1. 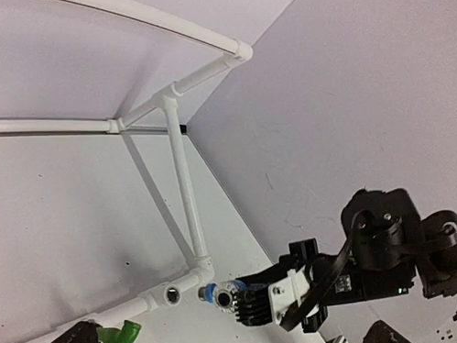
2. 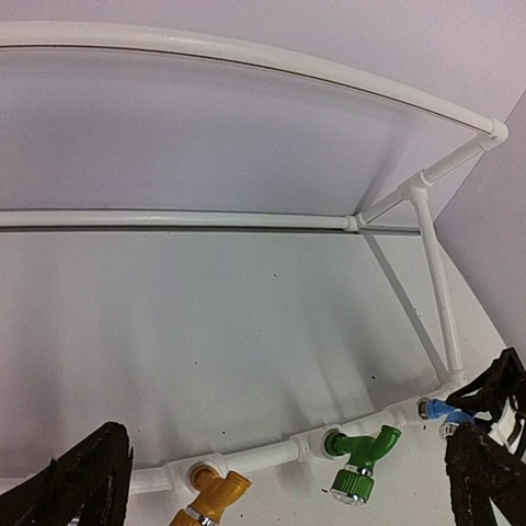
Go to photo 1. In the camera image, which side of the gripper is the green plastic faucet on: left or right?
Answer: left
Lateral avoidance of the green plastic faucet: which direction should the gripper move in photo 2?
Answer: left
